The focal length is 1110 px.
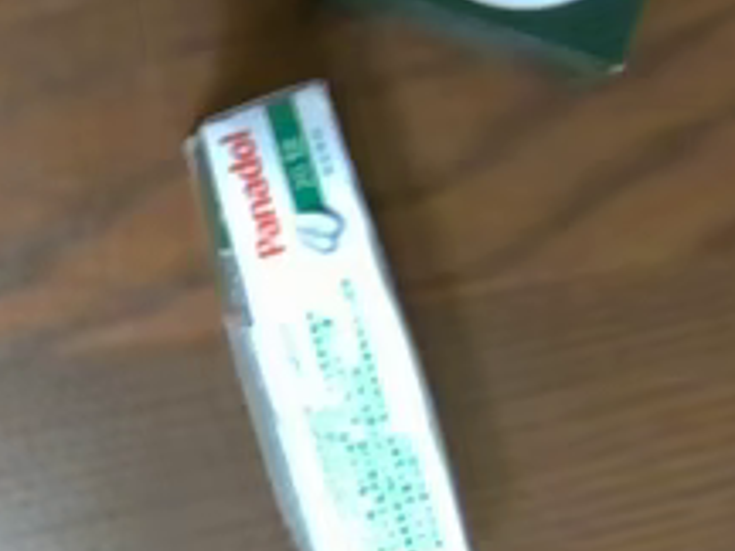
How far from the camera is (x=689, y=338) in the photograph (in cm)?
26.5

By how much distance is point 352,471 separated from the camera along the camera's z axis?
0.198 meters

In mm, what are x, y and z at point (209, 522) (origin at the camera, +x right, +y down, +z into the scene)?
(-35, 55, 244)

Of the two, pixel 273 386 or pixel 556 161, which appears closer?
pixel 273 386

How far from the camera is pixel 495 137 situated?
252mm

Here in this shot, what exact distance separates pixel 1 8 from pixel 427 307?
0.369ft

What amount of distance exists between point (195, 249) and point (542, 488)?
0.310 feet

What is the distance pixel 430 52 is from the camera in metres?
0.247

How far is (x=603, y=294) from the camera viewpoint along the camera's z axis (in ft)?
0.852

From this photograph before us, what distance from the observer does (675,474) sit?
0.873 feet

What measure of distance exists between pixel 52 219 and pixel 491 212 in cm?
9.5

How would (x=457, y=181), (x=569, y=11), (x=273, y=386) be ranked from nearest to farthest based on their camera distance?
(x=273, y=386) < (x=569, y=11) < (x=457, y=181)

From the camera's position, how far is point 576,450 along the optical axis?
261 mm

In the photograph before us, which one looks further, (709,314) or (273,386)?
(709,314)

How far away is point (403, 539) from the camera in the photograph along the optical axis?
200 mm

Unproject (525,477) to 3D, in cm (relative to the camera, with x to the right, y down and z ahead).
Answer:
(3.4, 4.6, 25.8)

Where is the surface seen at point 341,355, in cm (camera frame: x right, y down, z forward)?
(-0.5, 1.4, 19.6)

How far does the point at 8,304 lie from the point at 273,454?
69mm

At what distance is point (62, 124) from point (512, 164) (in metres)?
0.098

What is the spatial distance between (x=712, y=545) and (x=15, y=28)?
0.194 metres

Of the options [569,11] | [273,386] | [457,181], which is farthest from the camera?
[457,181]

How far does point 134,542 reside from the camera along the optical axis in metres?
0.240

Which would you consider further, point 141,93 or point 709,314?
point 709,314
